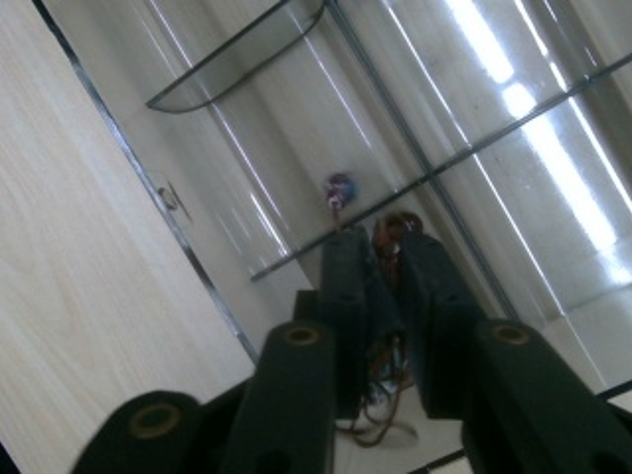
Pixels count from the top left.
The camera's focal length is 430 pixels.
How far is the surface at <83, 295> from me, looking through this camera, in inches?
about 6.8 in

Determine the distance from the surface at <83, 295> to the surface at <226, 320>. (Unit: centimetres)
about 6.0 cm

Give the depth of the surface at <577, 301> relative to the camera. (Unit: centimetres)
about 13.2 cm

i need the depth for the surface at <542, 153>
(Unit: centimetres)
about 12.7 cm

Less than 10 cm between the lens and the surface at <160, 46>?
no

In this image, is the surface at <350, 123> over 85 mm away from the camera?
yes

